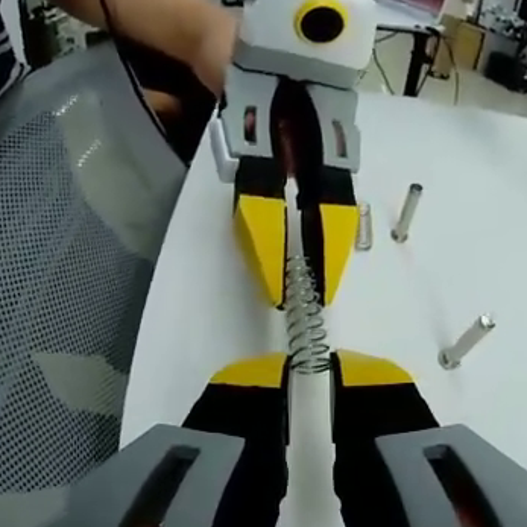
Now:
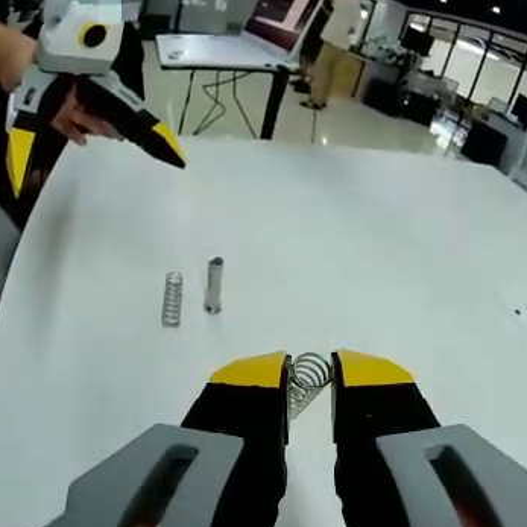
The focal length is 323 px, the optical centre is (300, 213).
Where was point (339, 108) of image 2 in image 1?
[463, 79]
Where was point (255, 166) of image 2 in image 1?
[415, 120]
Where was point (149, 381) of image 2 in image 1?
[343, 300]
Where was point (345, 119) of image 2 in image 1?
[472, 89]
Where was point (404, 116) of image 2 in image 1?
[525, 91]
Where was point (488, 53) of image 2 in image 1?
out of view
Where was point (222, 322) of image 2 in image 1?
[406, 251]
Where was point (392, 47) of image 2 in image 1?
[509, 19]
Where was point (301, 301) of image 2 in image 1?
[474, 239]
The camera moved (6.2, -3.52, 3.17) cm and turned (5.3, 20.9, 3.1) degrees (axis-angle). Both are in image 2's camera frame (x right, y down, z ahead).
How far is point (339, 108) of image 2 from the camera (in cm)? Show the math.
Same point in image 1: (463, 79)
Lens distortion: too large to triangulate
Estimated depth: about 432.2 cm
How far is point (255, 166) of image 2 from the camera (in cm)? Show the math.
Same point in image 1: (415, 120)
Lens distortion: too large to triangulate
Estimated depth: about 52.3 cm
